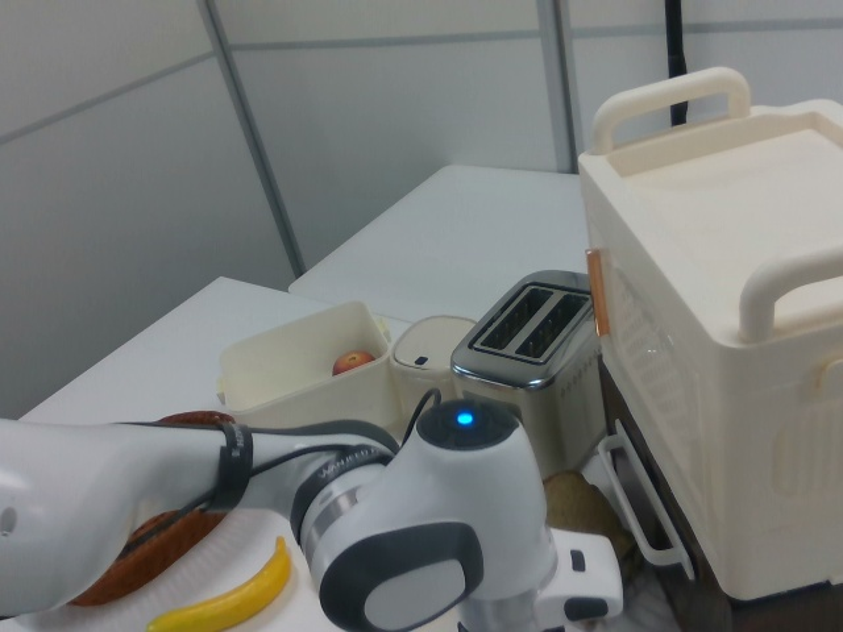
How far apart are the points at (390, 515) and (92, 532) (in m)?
0.183
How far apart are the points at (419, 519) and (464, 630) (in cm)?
23.2
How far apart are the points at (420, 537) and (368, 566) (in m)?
0.039
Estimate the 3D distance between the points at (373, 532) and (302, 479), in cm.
10.0
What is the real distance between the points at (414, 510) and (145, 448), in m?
0.180
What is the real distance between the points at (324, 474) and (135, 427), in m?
0.138
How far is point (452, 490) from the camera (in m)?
0.529
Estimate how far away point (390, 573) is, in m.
0.516
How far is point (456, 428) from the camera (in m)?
0.546
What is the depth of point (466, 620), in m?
0.611
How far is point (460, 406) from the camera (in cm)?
57.1
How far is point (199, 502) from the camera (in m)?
0.584
